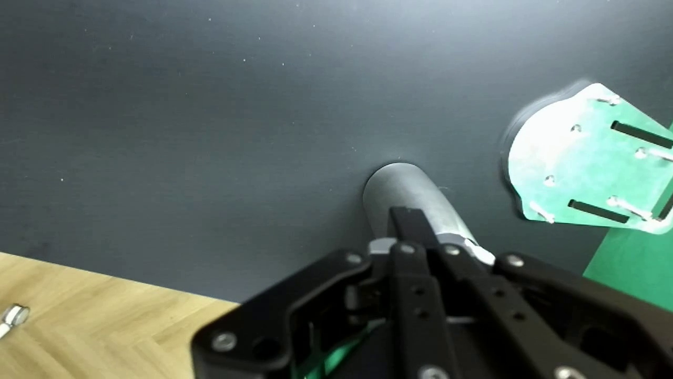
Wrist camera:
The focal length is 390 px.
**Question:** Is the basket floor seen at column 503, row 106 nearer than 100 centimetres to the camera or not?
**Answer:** no basket floor in view

**Question:** Point to the yellowish floor, then give the depth in centimeters.
**Answer:** column 115, row 326, 145.1 centimetres

